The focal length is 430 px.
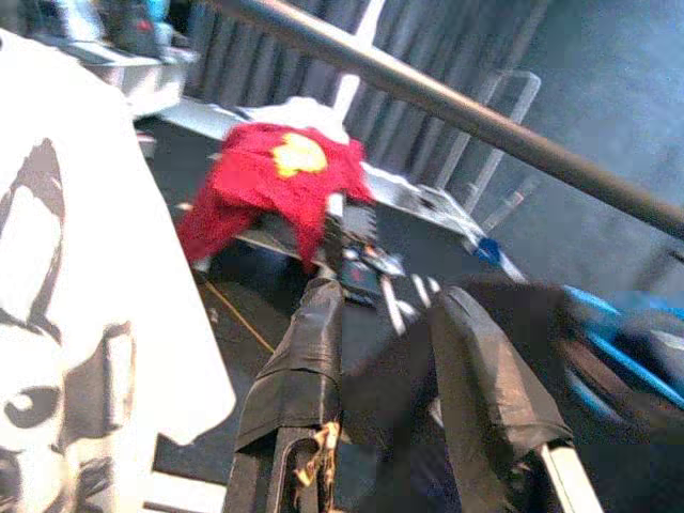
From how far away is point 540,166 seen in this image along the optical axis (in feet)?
1.141

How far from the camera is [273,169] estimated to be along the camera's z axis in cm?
144.7

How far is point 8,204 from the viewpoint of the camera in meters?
0.297

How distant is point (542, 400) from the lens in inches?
2.71

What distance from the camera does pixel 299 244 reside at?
1393 millimetres

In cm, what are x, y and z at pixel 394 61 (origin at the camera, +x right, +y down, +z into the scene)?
(3.8, -13.7, 31.2)

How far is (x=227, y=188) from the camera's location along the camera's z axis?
1.337m

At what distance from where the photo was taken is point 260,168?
1.423 metres

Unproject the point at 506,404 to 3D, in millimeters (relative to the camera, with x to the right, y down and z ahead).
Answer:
(26, 24, 67)

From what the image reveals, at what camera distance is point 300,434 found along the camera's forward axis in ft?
0.210

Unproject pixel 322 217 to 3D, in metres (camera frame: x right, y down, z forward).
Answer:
(-0.065, -0.104, 1.392)

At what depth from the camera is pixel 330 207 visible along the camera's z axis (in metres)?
1.373
